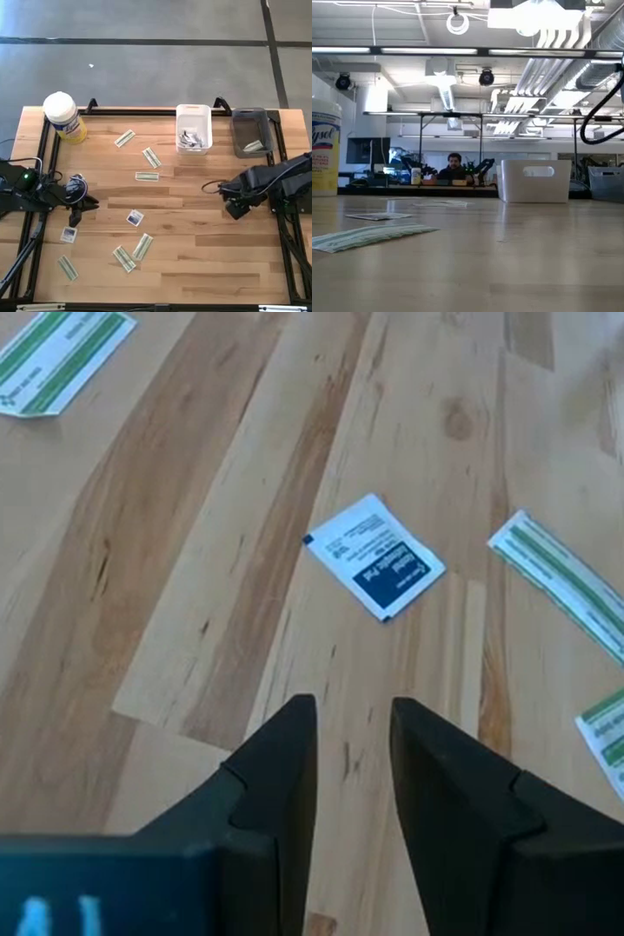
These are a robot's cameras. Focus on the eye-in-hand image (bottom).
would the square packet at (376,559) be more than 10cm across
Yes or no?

no

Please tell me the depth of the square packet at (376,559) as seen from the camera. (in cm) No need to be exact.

25

